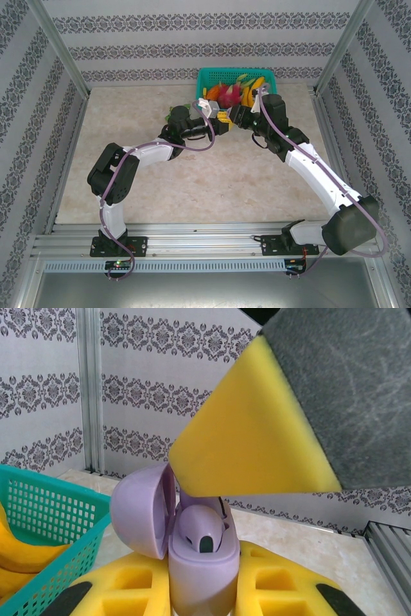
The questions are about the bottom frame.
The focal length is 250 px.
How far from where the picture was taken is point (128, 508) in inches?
2.72

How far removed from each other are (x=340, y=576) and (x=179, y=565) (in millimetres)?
464

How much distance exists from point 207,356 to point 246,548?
53.4cm

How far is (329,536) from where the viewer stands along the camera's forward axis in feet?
1.73

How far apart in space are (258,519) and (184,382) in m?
0.35

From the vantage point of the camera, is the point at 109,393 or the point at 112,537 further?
the point at 109,393

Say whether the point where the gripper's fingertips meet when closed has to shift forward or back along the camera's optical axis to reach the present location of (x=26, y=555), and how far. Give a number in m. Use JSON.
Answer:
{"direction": "forward", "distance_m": 0.221}

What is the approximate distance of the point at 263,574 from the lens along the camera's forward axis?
0.07 metres

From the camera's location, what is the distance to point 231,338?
0.52 meters

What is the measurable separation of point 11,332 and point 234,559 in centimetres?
55.4

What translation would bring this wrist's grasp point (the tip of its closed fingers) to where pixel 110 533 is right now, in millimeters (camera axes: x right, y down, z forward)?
(-164, 91, 360)

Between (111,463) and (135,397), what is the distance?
20.7cm

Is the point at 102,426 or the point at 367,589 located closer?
the point at 367,589

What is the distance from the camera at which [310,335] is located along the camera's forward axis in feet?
0.14

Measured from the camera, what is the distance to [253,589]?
0.07 metres

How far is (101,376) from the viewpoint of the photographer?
2.054 ft

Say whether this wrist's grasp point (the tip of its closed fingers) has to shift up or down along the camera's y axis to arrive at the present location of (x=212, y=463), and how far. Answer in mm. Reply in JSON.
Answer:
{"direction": "up", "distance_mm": 35}

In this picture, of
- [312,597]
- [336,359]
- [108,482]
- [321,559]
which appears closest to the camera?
[336,359]

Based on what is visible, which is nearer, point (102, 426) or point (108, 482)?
point (108, 482)

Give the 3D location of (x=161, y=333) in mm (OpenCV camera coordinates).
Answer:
(-86, -289, 554)

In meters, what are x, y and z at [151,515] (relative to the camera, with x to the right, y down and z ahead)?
(-0.013, 0.014, 0.068)

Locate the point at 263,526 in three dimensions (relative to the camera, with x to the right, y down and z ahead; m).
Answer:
(0.131, 0.131, 0.531)

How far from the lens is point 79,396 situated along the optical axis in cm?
62.0

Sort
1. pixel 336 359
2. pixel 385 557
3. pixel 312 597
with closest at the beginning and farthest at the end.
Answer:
1. pixel 336 359
2. pixel 312 597
3. pixel 385 557

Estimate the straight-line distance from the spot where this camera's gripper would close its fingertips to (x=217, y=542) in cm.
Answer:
2.6

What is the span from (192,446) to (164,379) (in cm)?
56.9

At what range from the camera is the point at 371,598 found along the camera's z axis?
39.4cm
